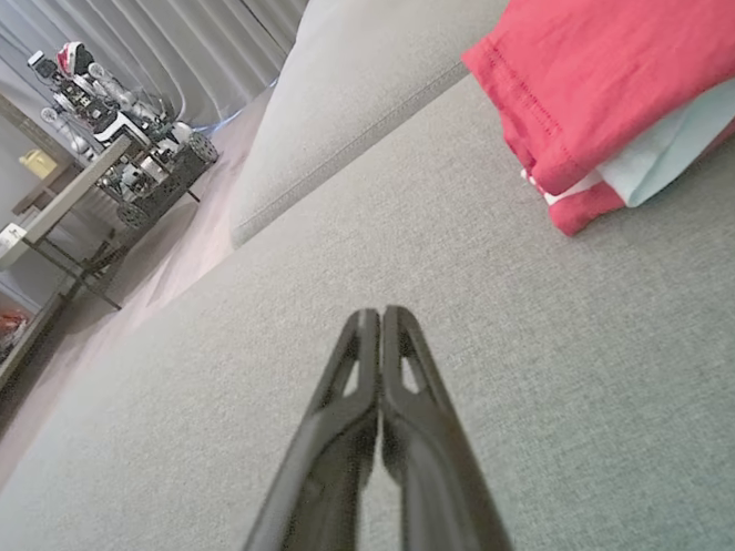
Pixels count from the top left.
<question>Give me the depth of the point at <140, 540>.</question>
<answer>around 31.9 centimetres</answer>
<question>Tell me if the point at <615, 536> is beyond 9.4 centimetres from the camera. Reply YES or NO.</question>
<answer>YES</answer>
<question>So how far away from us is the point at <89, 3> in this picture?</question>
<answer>around 332.7 centimetres</answer>
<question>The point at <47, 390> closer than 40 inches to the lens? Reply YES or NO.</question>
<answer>NO</answer>
